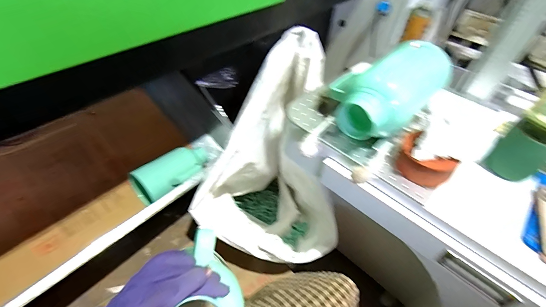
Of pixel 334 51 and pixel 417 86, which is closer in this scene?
pixel 417 86

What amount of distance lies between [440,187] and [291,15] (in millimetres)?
725

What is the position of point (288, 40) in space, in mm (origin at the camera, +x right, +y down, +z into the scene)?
(53, -388, 950)

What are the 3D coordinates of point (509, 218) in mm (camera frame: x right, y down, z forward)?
(386, 106, 451)

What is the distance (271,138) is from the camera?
1084 mm

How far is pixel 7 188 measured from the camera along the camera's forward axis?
77.2 cm

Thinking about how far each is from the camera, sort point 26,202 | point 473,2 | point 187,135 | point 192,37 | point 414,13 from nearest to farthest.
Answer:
point 192,37, point 414,13, point 26,202, point 187,135, point 473,2

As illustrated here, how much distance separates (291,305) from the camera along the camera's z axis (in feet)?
1.35

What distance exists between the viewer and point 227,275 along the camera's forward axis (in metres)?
0.37

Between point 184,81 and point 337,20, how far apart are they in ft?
2.75

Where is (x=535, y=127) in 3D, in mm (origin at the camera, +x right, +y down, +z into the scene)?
(439, -43, 462)

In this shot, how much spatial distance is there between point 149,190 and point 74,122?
1.220 feet

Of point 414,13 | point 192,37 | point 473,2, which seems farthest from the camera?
point 473,2

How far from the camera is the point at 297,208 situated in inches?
39.99

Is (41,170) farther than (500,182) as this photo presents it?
Yes

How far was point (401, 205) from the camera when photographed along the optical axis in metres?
0.49

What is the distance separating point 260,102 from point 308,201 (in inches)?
14.49

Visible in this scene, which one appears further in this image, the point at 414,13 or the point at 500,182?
the point at 414,13

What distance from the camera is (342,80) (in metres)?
0.58

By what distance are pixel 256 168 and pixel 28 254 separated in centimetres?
66.2

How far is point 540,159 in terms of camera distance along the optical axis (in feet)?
1.53

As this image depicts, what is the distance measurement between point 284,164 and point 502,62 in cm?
64.0

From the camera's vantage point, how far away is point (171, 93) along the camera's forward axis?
3.310 feet
